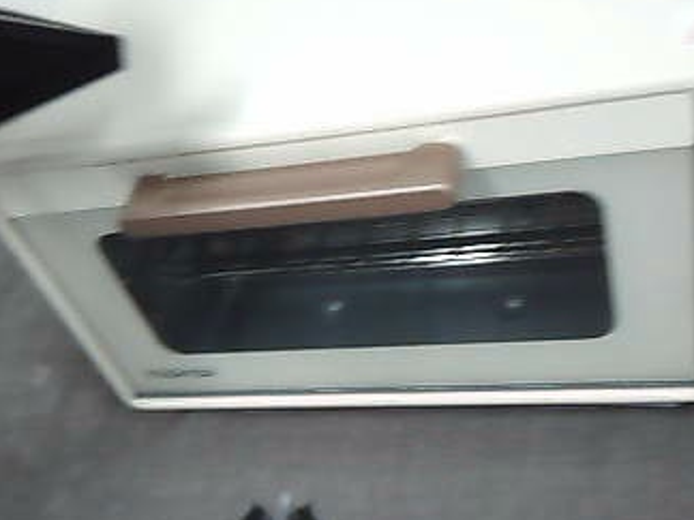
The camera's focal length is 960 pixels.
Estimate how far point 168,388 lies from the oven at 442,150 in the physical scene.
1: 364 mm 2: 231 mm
2
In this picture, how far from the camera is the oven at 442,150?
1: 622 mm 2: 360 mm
2
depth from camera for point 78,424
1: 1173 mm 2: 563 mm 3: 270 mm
2
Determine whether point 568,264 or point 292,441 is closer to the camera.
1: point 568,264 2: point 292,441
1
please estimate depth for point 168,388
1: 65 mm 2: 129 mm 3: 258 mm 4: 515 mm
4
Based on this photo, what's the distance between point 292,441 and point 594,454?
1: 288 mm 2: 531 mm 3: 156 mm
3
